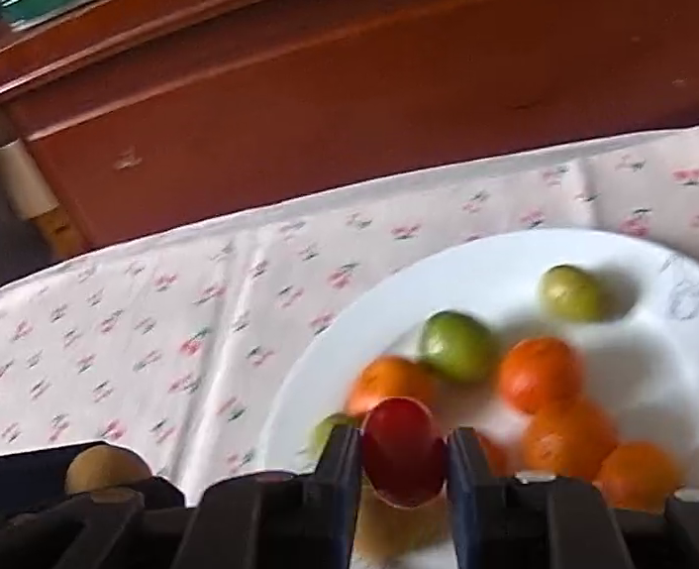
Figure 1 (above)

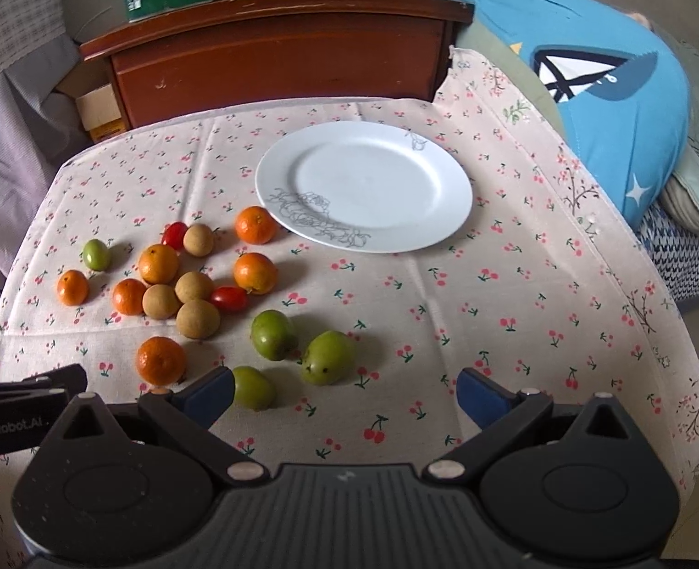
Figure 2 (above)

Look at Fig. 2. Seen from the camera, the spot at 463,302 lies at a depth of 10 in.
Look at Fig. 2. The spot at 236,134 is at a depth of 15 in.
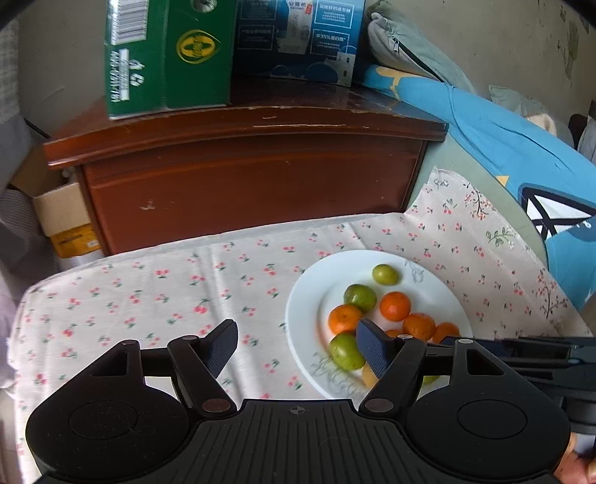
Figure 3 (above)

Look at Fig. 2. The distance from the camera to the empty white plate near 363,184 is 12 in.
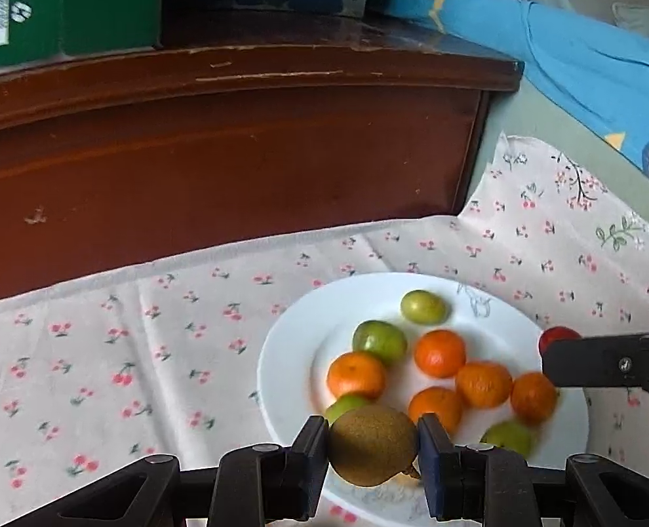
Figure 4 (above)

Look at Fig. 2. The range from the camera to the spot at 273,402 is 8 in.
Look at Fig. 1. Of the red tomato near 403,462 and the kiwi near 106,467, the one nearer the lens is the red tomato.
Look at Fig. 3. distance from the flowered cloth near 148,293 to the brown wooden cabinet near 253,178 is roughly 7 in
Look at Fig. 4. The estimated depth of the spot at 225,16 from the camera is 17 in.
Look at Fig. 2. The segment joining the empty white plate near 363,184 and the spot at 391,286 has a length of 5 in.
